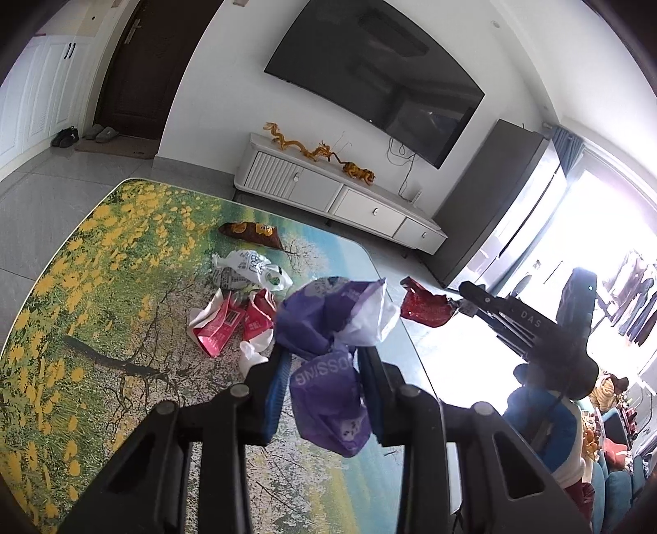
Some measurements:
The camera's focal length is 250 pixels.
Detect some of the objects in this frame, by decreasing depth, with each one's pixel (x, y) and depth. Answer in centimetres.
- golden dragon figurine: [350, 169]; 163.9 cm
- gray refrigerator: [513, 185]; 159.7 cm
- white TV cabinet: [321, 187]; 152.6 cm
- brown snack package: [265, 235]; 41.1 cm
- white plastic bag: [253, 267]; 29.5 cm
- pink snack package: [213, 337]; 23.7 cm

